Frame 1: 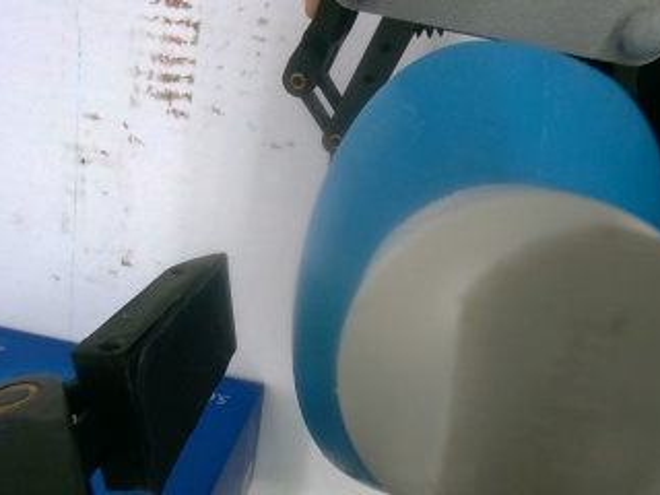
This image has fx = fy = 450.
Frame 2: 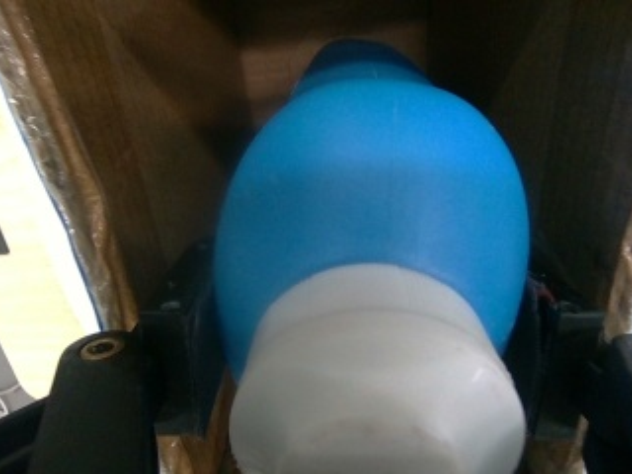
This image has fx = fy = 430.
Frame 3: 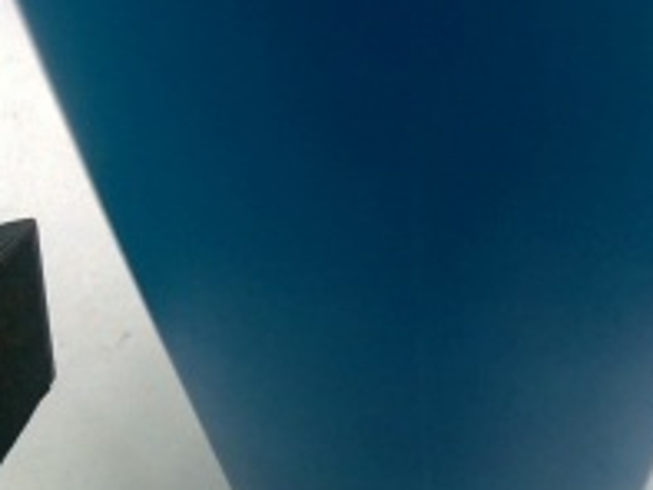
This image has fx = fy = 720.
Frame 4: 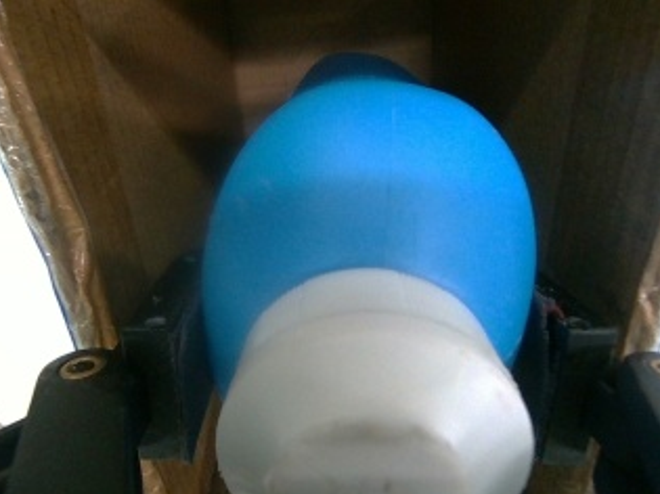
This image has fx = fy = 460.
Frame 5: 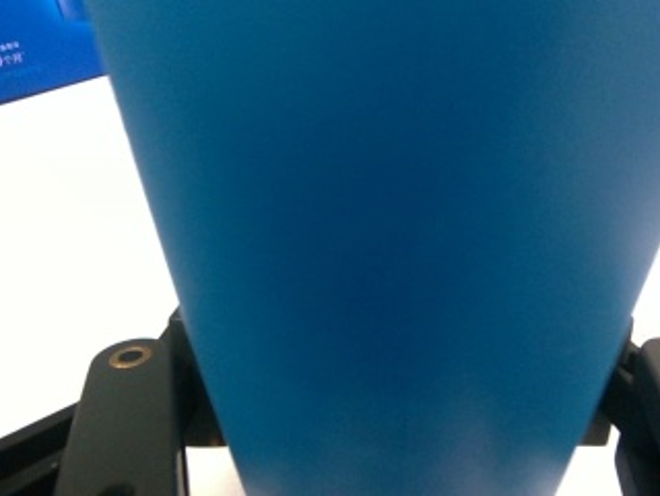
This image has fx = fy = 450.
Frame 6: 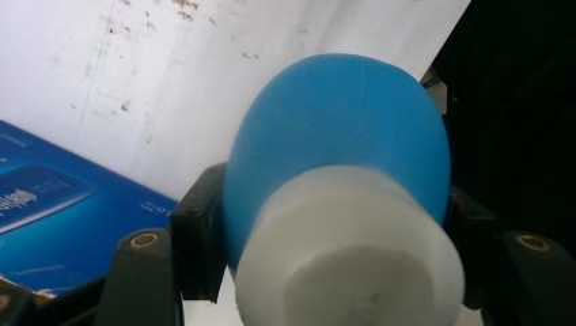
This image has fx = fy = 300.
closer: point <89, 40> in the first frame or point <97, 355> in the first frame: point <97, 355> in the first frame
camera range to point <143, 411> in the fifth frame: 6.4 centimeters
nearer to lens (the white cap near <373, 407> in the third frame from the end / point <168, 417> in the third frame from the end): the white cap near <373, 407> in the third frame from the end
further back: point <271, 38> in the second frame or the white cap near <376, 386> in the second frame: point <271, 38> in the second frame
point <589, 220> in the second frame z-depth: 8.2 centimeters
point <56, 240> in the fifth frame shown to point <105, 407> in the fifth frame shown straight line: 17.2 centimeters
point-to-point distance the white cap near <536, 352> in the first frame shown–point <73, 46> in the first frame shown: 34.8 centimeters
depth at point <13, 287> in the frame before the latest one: 18.2 centimeters
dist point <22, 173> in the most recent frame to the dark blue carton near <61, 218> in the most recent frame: 7.1 centimeters
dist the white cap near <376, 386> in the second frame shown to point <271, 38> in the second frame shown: 19.8 centimeters
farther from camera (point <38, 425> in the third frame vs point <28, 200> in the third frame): point <28, 200> in the third frame
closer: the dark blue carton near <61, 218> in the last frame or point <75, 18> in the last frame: the dark blue carton near <61, 218> in the last frame
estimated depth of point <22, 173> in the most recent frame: 27.0 centimeters
